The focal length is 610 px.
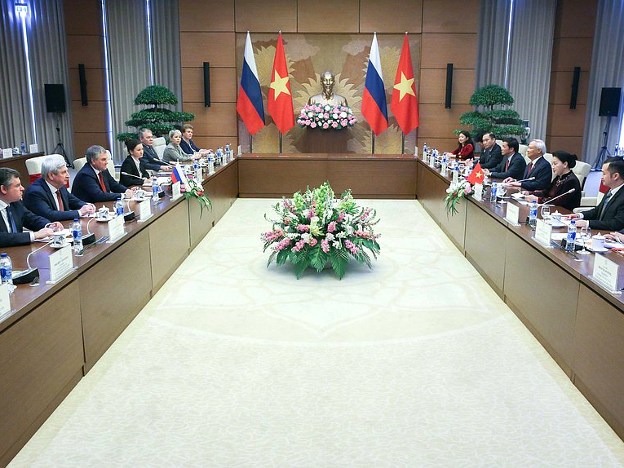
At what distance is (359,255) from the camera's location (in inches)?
200

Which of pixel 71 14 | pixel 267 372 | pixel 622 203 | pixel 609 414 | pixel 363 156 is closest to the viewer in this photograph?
pixel 609 414

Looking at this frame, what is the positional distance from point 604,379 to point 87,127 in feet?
33.7

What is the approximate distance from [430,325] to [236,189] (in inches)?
206

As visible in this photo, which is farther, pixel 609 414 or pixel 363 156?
pixel 363 156

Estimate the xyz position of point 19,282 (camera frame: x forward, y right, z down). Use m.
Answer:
(2.81, -1.35, 0.22)

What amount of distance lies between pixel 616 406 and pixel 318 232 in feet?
8.67

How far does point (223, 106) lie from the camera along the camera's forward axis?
402 inches

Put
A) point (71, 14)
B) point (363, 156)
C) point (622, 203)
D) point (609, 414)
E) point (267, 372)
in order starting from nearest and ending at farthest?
1. point (609, 414)
2. point (267, 372)
3. point (622, 203)
4. point (363, 156)
5. point (71, 14)

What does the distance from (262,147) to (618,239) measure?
768 centimetres

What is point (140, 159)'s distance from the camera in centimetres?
674

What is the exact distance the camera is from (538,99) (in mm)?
11415

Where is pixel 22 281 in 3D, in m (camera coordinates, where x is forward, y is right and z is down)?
(2.82, -1.34, 0.22)

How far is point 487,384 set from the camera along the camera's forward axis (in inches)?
124

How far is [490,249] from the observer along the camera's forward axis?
4.81 m

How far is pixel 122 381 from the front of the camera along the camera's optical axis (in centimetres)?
320

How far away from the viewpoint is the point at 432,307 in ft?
14.2

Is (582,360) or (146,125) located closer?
(582,360)

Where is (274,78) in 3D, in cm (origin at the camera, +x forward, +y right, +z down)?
(963, -60, -247)

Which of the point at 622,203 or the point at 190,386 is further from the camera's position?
the point at 622,203

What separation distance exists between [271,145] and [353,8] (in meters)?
2.66

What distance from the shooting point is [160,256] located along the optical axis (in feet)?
15.4

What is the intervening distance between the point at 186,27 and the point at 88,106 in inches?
98.0
